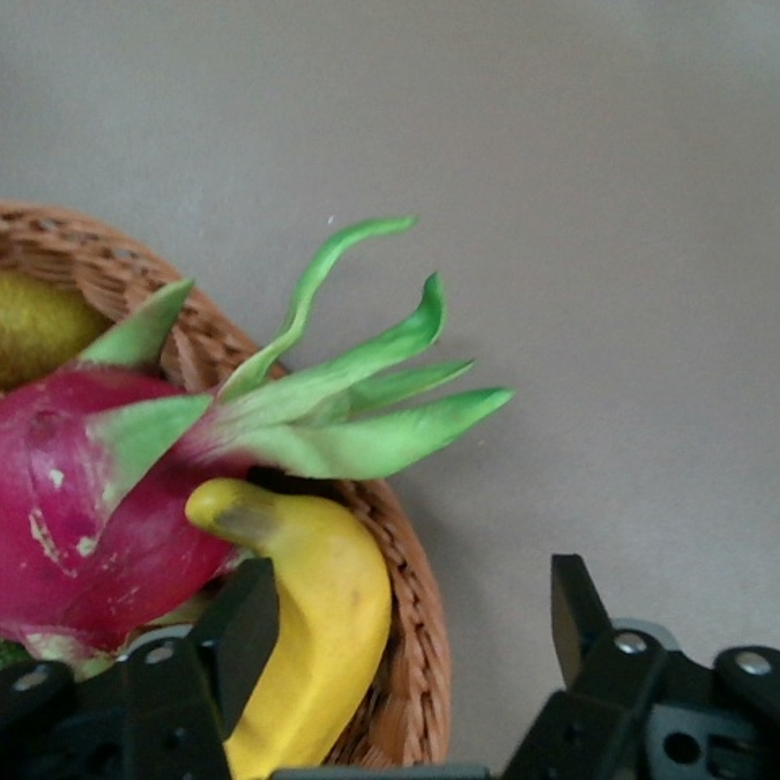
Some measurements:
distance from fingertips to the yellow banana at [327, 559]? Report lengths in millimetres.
57 millimetres
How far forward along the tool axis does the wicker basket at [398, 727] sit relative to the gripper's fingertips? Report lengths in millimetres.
65 millimetres
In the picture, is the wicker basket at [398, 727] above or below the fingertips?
Below
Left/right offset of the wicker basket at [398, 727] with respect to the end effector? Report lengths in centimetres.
Left by 1 centimetre
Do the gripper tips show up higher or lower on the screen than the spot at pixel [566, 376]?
Lower
